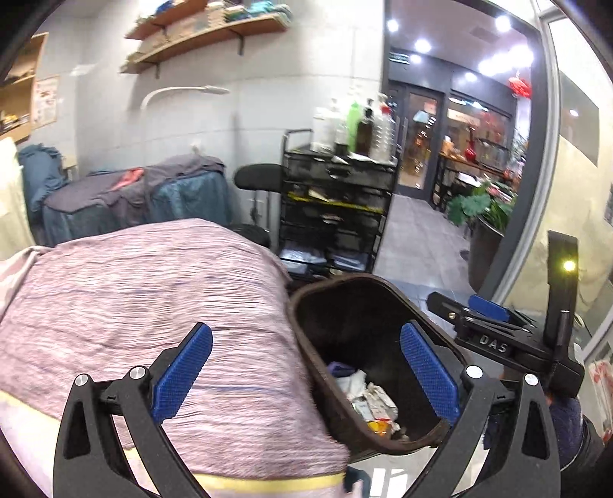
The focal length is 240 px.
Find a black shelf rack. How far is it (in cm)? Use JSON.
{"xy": [335, 203], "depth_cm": 69.8}
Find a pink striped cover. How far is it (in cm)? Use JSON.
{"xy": [122, 308], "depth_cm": 25.5}
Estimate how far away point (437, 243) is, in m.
2.331
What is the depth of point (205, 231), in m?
0.402
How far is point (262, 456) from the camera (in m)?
0.125
